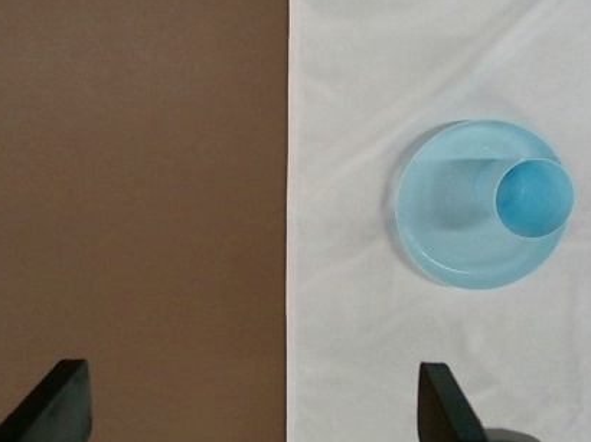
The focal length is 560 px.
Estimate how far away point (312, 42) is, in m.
0.576
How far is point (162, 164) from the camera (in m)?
0.598
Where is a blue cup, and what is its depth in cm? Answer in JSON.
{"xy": [534, 196], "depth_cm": 57.6}
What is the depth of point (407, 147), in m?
0.594
